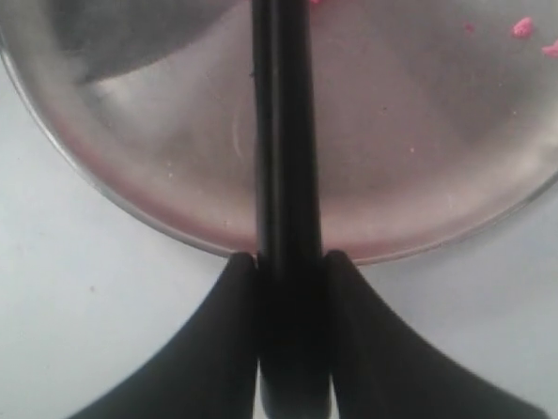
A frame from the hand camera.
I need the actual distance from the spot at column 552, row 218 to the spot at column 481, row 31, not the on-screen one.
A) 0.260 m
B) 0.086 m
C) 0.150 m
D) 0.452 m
B) 0.086 m
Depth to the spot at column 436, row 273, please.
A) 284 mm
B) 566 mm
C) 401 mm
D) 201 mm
D) 201 mm
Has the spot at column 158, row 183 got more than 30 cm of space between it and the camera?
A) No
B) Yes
A) No
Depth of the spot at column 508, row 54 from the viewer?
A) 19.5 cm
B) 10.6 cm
A) 19.5 cm
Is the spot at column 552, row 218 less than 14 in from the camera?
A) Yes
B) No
A) Yes
